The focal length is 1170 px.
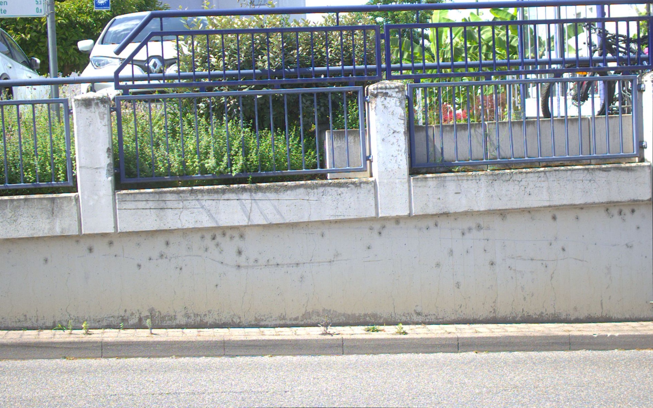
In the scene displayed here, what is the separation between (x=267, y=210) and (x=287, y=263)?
515mm

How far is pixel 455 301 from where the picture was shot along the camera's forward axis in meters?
10.4

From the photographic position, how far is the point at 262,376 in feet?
29.2

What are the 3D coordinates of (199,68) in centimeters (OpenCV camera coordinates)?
(-120, -126, 1122)

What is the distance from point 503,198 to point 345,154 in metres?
1.46

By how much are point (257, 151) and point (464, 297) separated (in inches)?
88.9

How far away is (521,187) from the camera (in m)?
10.3

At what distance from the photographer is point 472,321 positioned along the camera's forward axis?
10.4 m

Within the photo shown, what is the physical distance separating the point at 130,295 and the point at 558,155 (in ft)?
13.4

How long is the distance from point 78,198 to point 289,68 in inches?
86.5

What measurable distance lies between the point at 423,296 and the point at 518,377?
5.39ft

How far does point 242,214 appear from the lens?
10051 mm

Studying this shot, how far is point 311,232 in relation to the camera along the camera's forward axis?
1021cm

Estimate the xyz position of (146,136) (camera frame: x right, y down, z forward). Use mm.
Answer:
(-1569, -558, 10289)

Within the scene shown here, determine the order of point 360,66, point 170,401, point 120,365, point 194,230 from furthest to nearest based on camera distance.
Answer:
1. point 360,66
2. point 194,230
3. point 120,365
4. point 170,401

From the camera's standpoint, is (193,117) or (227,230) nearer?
(227,230)

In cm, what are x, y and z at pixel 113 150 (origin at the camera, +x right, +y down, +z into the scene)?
(-179, -42, 988)

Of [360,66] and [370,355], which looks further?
[360,66]

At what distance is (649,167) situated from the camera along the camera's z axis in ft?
34.5

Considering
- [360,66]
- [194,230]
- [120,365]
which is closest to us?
[120,365]

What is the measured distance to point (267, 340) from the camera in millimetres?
9845

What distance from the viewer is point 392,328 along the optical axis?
10.3 m

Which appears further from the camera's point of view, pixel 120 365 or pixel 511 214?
pixel 511 214
